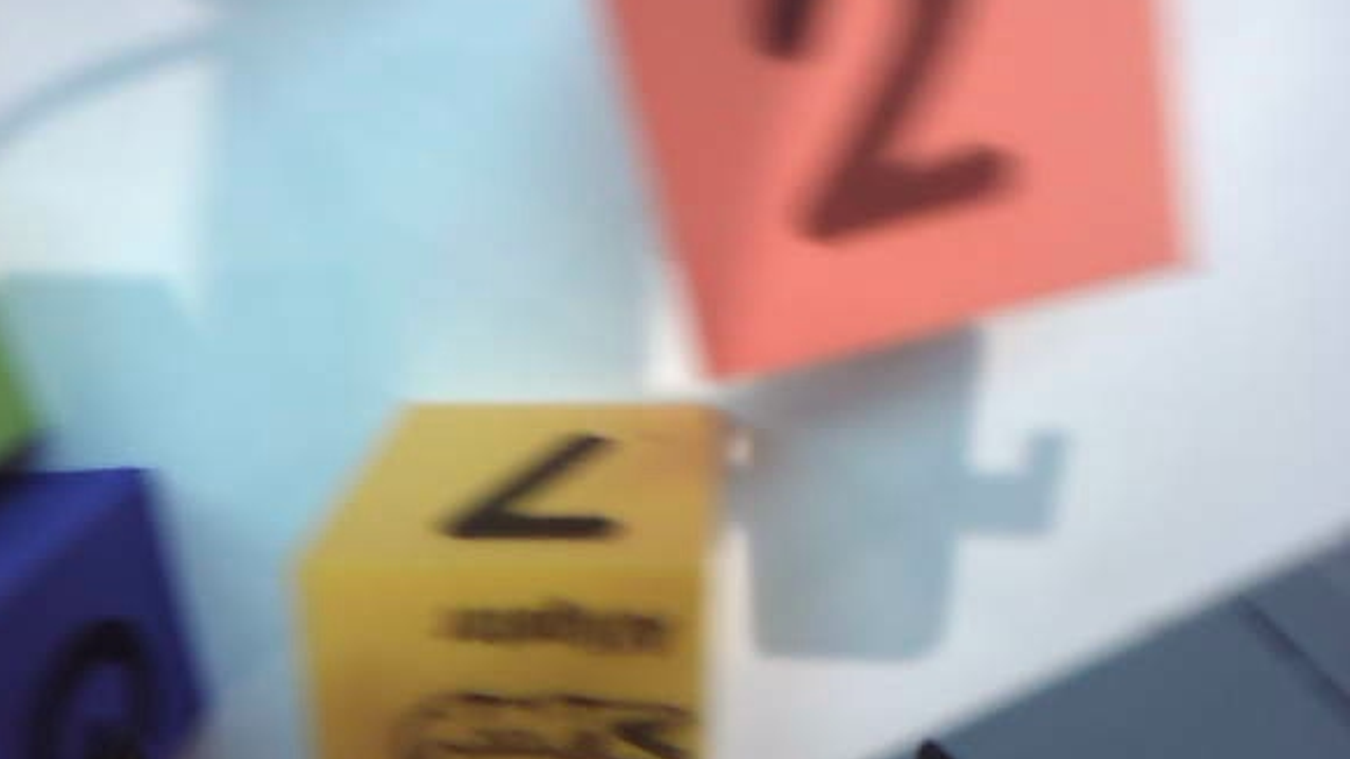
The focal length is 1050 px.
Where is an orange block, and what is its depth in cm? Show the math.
Pixel: (887, 15)
Edge pixels: (644, 134), (1150, 7)
Span in pixels = √((1150 − 644)² + (134 − 7)²) = 522 px
Actual span ≈ 4.6 cm
Distance = focal length × actual span ÷ span in pixels = 1050 × 4.6 ÷ 522 = 9.3 cm
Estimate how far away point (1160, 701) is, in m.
0.196
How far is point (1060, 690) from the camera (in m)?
0.190
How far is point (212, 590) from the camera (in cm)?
18.4
